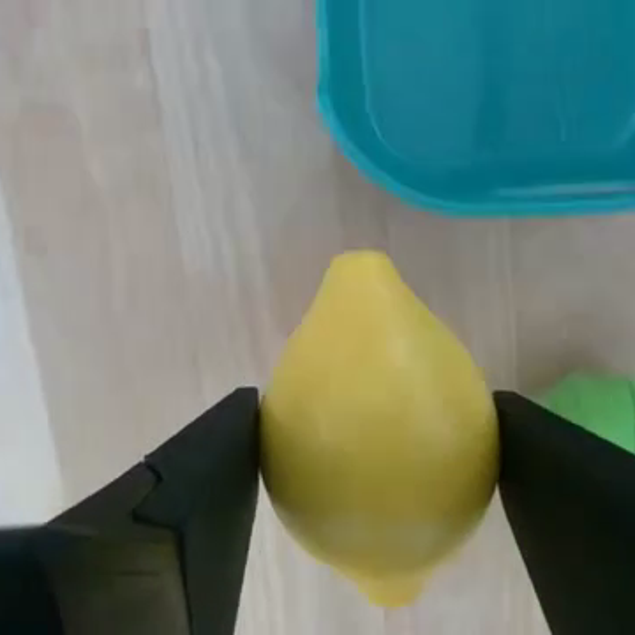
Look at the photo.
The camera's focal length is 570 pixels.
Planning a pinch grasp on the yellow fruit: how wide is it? About 44 mm.
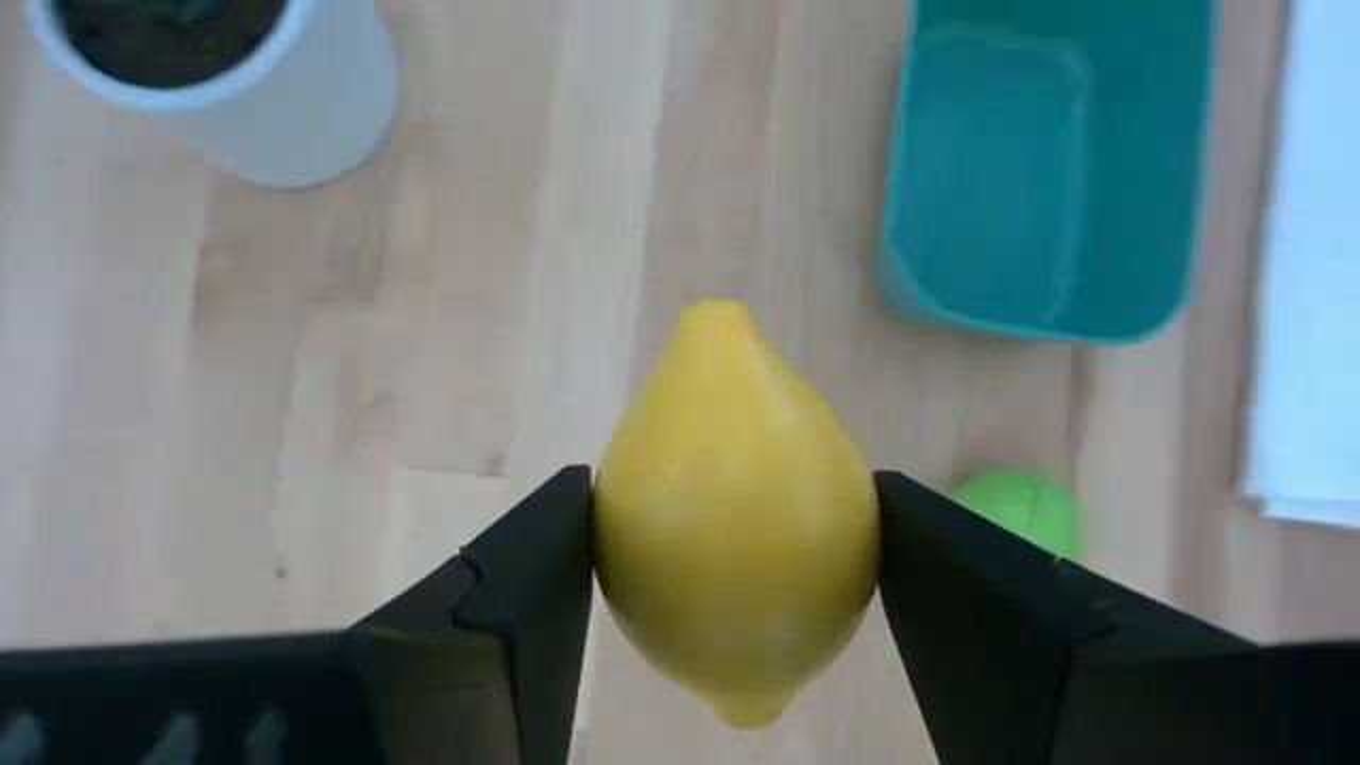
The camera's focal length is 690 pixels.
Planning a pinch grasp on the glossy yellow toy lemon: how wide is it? About 41 mm.
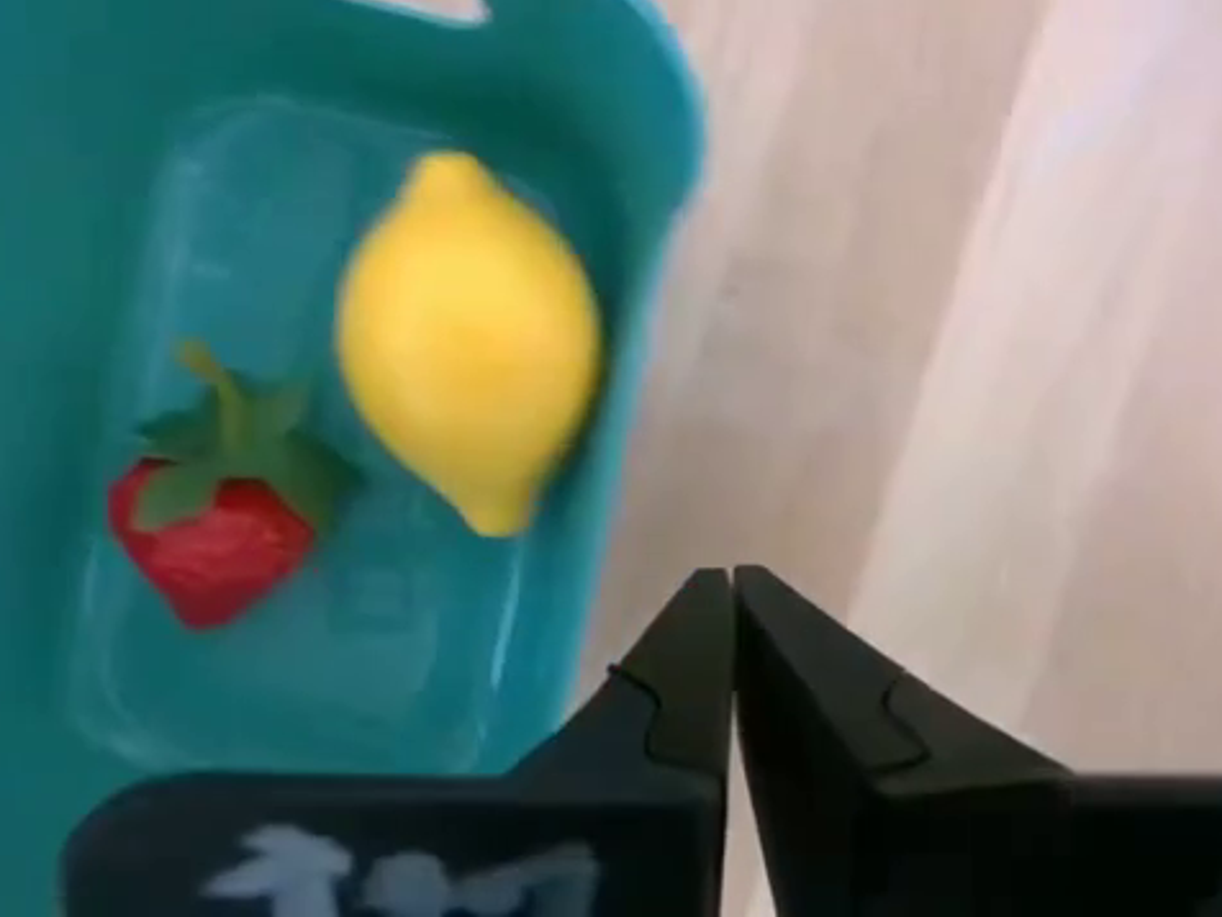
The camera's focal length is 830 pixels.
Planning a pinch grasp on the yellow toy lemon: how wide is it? About 44 mm.
